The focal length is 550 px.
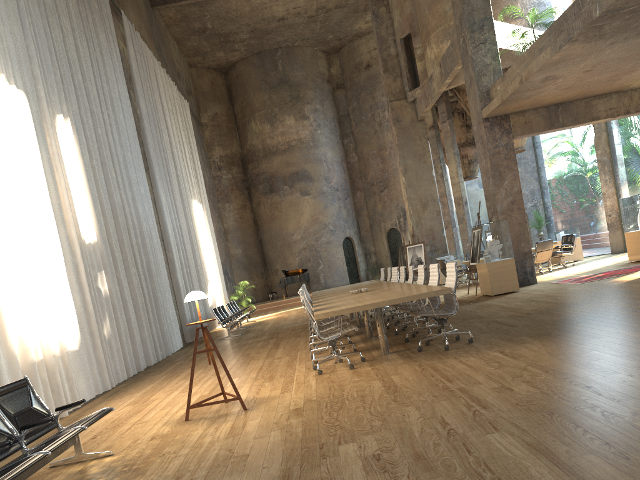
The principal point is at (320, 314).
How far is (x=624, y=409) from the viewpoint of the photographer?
3469mm

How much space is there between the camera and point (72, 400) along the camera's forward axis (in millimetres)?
7210

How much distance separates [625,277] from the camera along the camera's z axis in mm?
10348

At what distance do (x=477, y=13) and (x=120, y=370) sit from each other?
10524 mm

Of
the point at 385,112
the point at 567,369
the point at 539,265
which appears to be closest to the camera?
the point at 567,369

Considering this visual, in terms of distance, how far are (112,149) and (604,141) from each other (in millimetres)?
13993

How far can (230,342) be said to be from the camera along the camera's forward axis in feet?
42.4

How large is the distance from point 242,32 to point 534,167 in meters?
13.1

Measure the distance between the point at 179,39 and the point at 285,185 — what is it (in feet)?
24.1

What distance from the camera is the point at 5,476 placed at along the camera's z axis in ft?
10.5

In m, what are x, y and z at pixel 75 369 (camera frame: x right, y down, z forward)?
(-3.33, 0.75, 7.49)

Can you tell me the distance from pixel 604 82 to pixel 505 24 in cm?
369

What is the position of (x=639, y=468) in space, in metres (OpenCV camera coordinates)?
(1.54, 0.74, 2.65)

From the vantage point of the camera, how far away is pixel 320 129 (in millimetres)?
25718

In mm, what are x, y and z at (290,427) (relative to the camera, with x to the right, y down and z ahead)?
(-248, 948, 4585)

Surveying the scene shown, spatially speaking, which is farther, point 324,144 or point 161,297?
point 324,144

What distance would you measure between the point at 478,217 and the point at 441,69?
5246 millimetres

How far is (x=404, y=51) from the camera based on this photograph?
745 inches

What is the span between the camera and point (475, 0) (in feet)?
39.4

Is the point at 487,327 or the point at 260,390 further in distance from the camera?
the point at 487,327

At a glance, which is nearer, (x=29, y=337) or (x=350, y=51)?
(x=29, y=337)

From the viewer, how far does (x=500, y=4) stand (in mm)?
14709

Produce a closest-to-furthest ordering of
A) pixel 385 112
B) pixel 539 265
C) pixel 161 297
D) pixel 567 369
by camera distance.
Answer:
pixel 567 369
pixel 161 297
pixel 539 265
pixel 385 112
